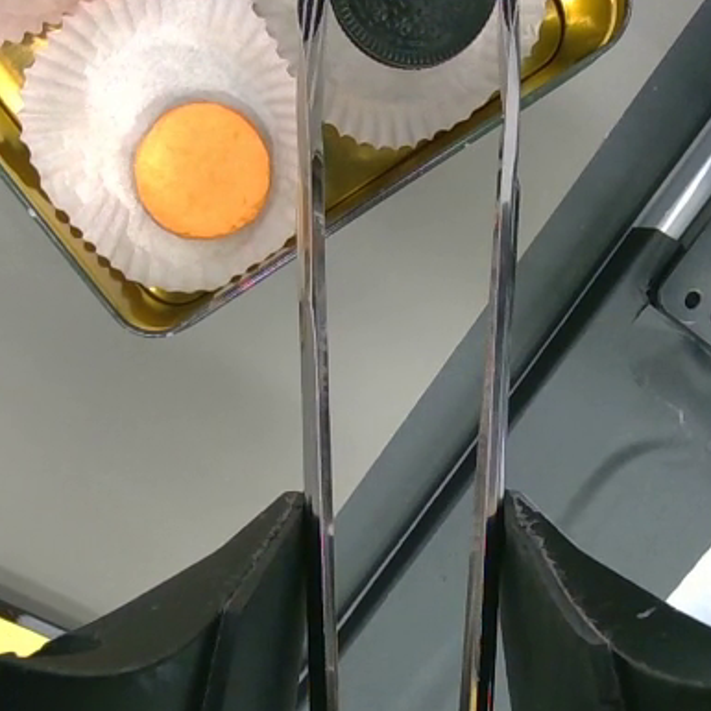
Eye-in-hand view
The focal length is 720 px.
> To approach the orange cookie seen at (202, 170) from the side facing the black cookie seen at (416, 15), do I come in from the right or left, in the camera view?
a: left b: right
b
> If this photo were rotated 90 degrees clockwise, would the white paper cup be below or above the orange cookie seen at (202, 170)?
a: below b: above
a
